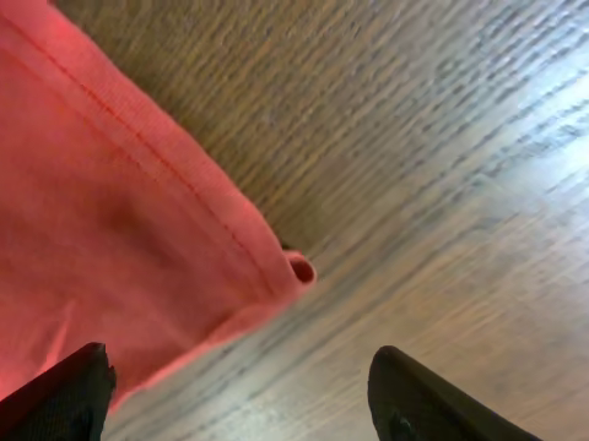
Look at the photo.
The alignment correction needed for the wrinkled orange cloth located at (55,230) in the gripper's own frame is 0.052m left and 0.022m up.
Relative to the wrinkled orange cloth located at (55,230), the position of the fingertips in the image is lower.
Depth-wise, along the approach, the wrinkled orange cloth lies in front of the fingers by 0.028m.
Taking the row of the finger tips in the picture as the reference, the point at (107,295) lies above it.
